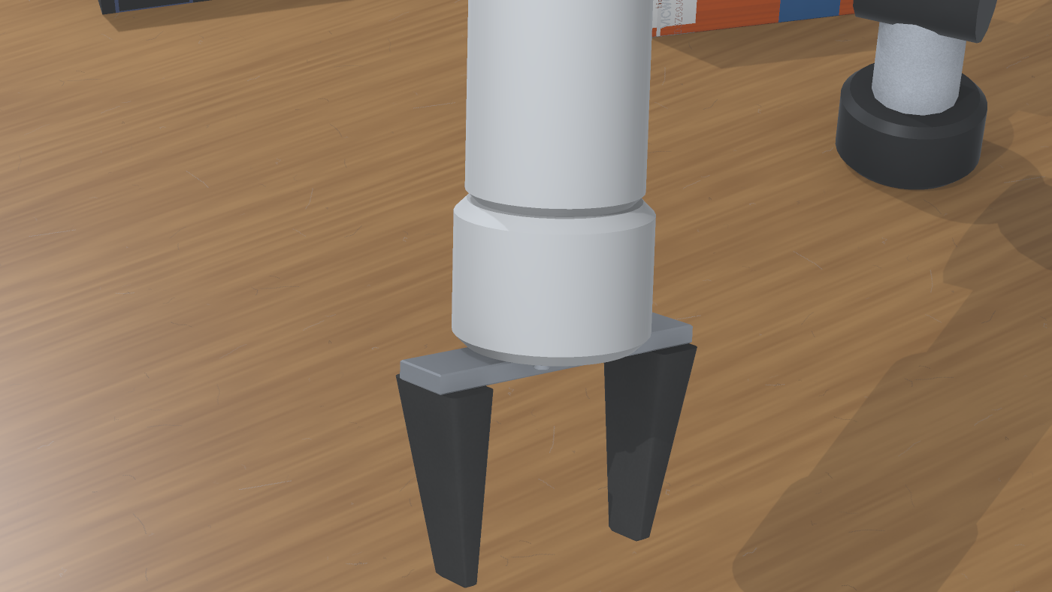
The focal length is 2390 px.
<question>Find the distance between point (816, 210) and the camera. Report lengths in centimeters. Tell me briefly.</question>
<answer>It's roughly 111 cm from the lens.</answer>
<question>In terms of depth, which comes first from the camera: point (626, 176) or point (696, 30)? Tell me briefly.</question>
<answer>Looks like point (626, 176).</answer>
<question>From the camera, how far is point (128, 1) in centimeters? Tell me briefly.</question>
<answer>That's 124 cm.</answer>
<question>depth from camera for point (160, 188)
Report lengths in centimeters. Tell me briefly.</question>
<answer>112 cm.</answer>
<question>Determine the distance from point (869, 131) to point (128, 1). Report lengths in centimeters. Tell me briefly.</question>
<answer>Roughly 40 cm in a straight line.</answer>
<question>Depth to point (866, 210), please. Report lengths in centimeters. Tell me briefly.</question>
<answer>111 cm or so.</answer>
